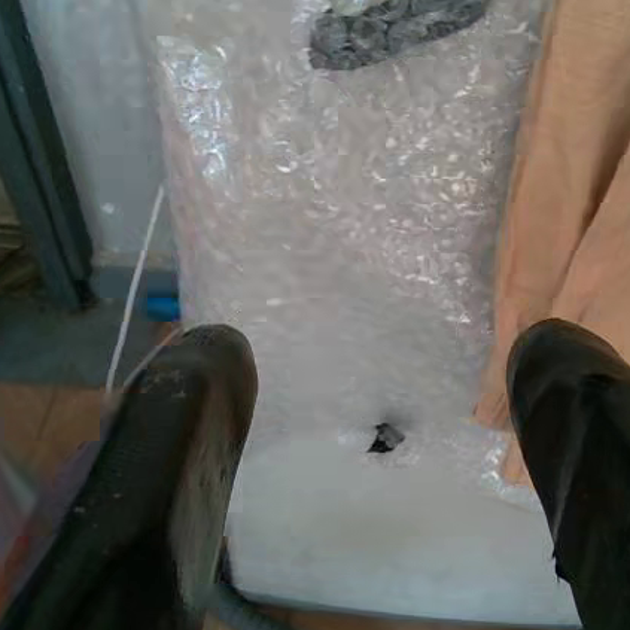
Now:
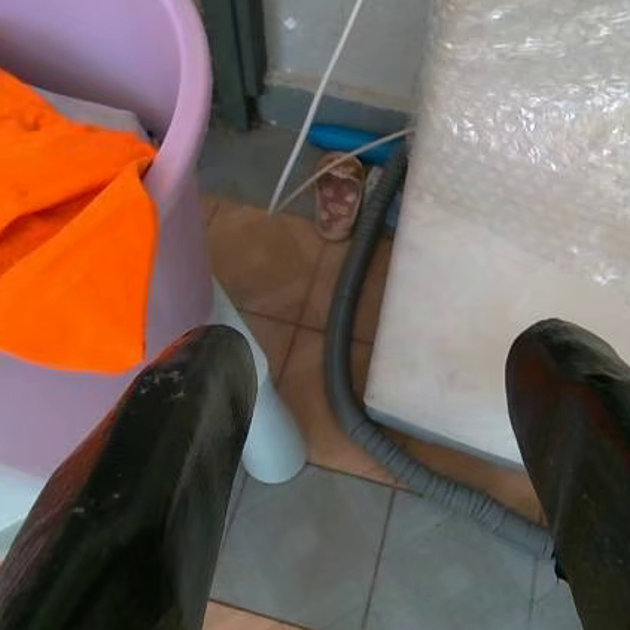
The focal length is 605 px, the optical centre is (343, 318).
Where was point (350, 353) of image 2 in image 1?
hidden
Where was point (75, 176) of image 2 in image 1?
out of view
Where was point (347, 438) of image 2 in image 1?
[224, 626]
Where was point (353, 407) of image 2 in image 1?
[227, 594]
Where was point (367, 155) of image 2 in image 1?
hidden
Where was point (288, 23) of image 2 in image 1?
[106, 208]
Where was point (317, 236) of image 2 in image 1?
hidden
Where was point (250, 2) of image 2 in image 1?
[63, 196]
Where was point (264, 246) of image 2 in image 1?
hidden
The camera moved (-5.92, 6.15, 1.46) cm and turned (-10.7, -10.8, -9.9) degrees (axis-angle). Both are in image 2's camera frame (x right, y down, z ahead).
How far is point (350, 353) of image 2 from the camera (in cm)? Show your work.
Match in image 1: hidden, so can't triangulate
Depth by eye ≈ 88.4 cm
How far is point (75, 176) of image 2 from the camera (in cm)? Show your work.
Match in image 1: out of view, so can't triangulate
Depth by eye ≈ 31.7 cm
